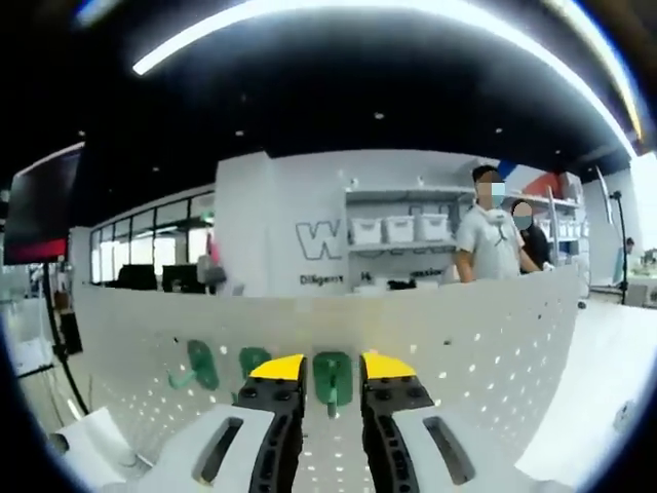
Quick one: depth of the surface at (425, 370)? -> Around 0.124 m.
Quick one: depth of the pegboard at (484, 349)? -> Around 0.122 m.
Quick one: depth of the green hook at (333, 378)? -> Around 0.121 m.
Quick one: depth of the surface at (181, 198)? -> Around 3.314 m.
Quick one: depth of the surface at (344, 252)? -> Around 2.006 m.
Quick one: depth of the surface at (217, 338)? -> Around 0.132 m.
